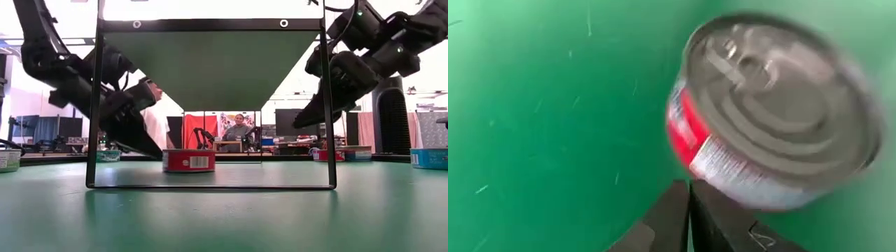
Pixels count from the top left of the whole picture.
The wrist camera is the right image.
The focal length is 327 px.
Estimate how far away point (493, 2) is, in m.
0.164
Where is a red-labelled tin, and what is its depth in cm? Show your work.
Location: (771, 111)
Edge pixels: (682, 61), (862, 169)
Apparent size = sqrt((862 - 682)**2 + (169 - 61)**2) = 210 px
Physical size ~ 9.7 cm
Depth = focal length * physical size / apparent size = 327 * 9.7 / 210 = 15.1 cm
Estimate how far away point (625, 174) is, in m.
0.131
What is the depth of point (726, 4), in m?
0.206
